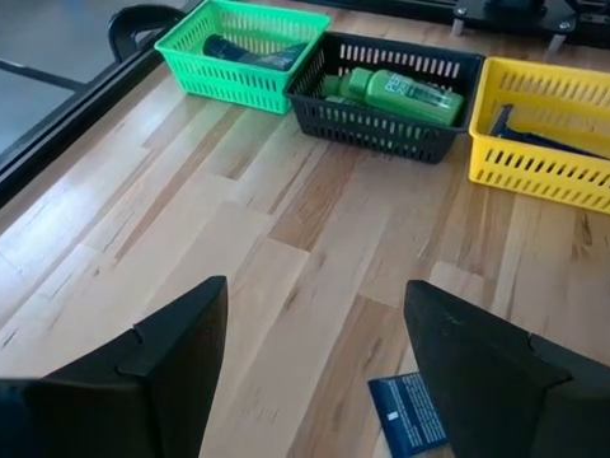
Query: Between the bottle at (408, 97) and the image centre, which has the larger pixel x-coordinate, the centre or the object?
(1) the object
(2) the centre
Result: (1)
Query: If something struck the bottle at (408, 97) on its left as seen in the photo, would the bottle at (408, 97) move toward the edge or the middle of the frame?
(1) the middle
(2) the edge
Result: (2)
